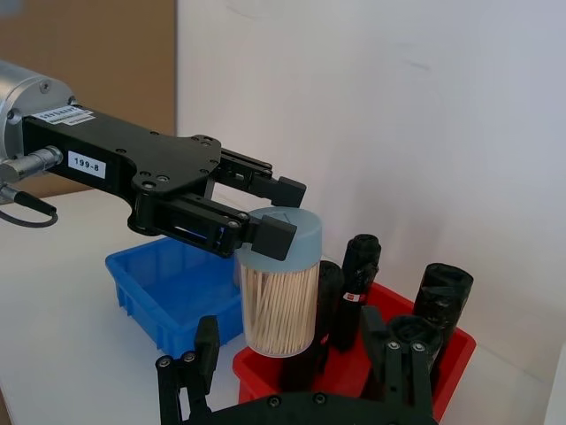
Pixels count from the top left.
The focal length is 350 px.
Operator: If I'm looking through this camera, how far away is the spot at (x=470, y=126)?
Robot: About 44.1cm from the camera.
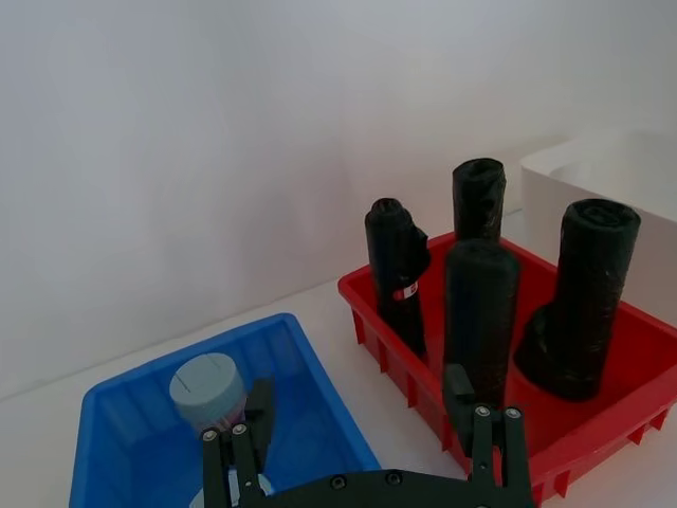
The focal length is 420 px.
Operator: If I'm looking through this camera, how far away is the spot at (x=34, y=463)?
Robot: About 35.9cm from the camera.
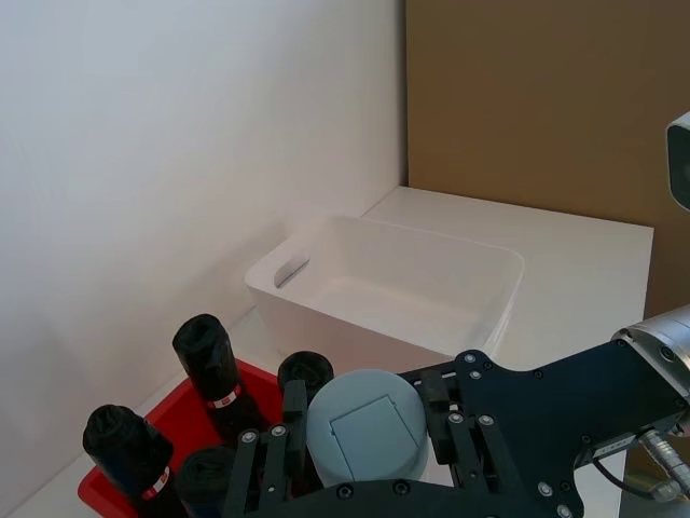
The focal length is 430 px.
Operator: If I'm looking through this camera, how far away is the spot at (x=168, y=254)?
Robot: About 50.1cm from the camera.
